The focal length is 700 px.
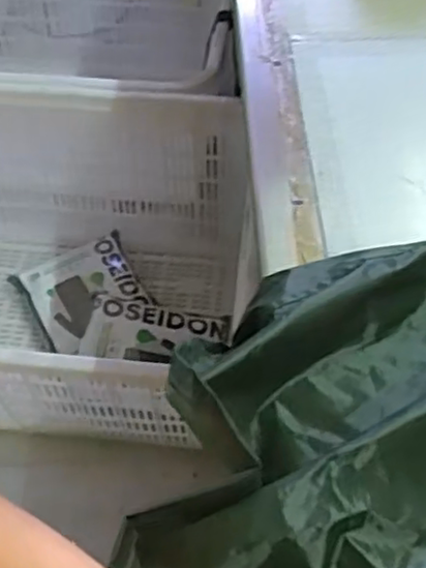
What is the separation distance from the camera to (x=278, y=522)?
398 mm

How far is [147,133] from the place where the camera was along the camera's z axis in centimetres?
133.4

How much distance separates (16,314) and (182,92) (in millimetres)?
566

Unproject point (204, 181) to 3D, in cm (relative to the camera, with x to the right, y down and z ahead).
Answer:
(-1.8, -21.0, 142.2)

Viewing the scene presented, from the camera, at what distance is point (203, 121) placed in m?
1.29

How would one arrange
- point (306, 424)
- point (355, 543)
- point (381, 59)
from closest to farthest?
point (355, 543), point (306, 424), point (381, 59)

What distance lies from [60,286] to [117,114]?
0.36 m

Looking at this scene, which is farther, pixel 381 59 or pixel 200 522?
pixel 381 59

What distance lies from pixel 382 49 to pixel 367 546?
49.2cm

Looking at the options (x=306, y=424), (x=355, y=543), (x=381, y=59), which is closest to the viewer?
(x=355, y=543)

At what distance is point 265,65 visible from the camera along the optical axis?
0.68 m

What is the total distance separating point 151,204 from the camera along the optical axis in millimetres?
1613

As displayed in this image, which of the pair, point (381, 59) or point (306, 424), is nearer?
point (306, 424)

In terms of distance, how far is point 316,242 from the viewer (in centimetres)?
54.7

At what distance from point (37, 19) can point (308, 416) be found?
5.383 feet

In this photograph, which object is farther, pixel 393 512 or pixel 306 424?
pixel 306 424

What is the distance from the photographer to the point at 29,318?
1439 millimetres

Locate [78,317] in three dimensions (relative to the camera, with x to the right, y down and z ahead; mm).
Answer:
(-260, 62, 1362)

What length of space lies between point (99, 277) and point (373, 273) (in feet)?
3.29

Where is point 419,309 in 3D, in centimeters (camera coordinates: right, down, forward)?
(14.6, 1.8, 49.9)

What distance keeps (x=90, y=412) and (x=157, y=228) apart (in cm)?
48.1

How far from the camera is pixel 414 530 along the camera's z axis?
406 mm

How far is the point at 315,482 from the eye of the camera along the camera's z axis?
15.92 inches
